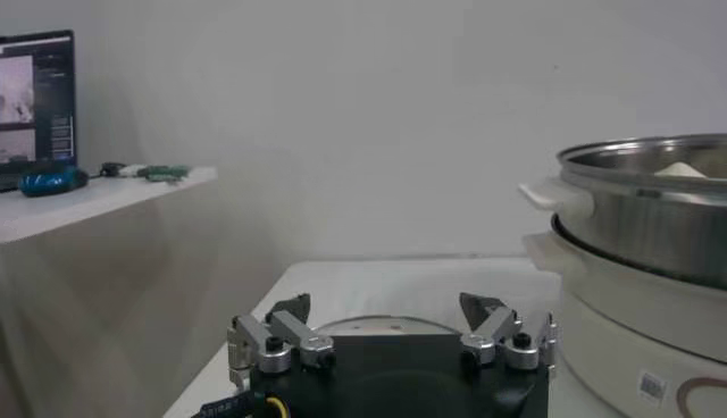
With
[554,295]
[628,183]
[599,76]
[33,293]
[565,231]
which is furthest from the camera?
[33,293]

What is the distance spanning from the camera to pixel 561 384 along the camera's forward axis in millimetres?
368

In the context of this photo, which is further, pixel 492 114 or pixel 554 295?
pixel 492 114

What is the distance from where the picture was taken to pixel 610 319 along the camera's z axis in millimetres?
319

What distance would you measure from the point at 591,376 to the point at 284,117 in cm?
60.1

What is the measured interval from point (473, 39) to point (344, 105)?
0.240m

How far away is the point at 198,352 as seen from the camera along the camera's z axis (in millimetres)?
869

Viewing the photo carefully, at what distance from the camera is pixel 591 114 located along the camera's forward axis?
60.8 centimetres

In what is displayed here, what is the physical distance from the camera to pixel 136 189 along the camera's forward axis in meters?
0.474

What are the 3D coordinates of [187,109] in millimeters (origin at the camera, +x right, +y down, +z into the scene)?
(-347, -199, 719)

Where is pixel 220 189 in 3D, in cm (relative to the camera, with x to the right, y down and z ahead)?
(-29.5, -4.7, 75.1)

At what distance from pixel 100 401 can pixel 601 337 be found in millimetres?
1172

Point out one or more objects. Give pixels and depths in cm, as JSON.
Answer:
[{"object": "steamer", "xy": [653, 198], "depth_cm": 26.1}]

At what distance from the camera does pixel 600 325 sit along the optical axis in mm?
326

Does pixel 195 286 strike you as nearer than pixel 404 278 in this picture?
No

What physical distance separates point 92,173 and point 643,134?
3.458 feet

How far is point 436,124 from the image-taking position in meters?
0.652

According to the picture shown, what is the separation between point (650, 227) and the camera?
268 mm
